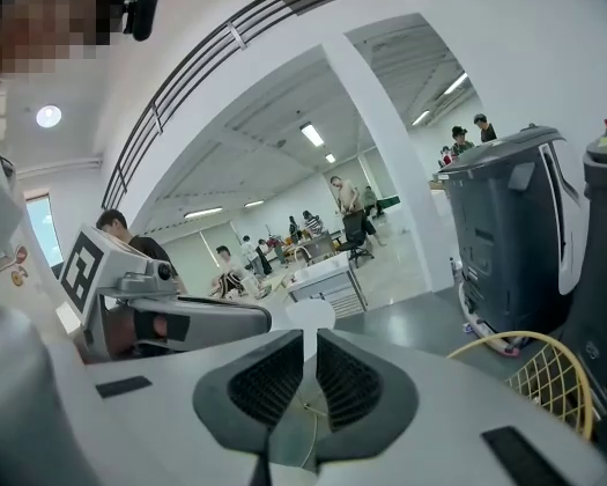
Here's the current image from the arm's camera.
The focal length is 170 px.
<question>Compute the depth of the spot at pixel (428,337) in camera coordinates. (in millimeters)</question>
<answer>From the lens, the spot at pixel (428,337) is about 909 mm away.</answer>
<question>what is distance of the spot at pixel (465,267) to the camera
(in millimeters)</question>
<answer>The distance between the lens and the spot at pixel (465,267) is 823 mm.</answer>
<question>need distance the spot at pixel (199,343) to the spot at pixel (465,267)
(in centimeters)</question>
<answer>The real-world distance between the spot at pixel (199,343) and the spot at pixel (465,267) is approximately 128.8 cm.</answer>
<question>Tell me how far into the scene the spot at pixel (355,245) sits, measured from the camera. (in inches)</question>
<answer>The distance between the lens and the spot at pixel (355,245) is 117.8 in.</answer>
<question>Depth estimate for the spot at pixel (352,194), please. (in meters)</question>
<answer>The range from the camera to the spot at pixel (352,194) is 3.140 m.</answer>
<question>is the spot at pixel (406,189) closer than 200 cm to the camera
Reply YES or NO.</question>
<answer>YES.</answer>
